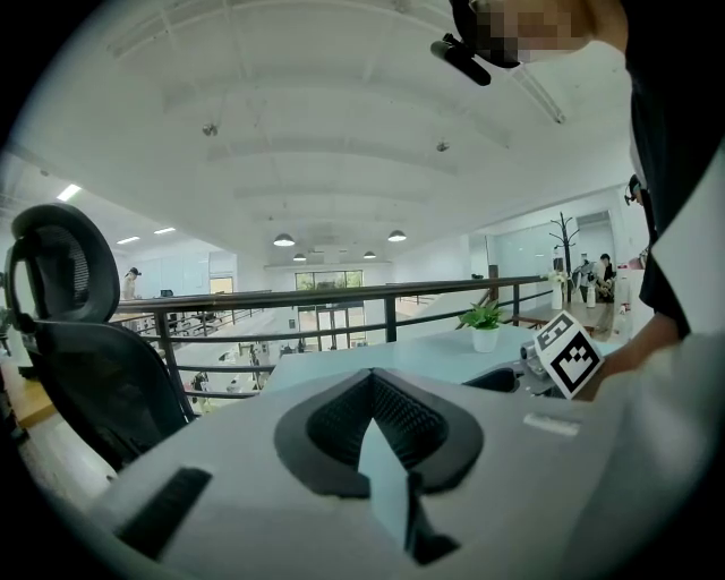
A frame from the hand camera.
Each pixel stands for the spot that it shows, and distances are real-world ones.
the spot at pixel 291,273 / the spot at pixel 339,198 distance ... 3.55m
the spot at pixel 380,349 distance to camera ... 0.73m
railing position in the image ... 340,299
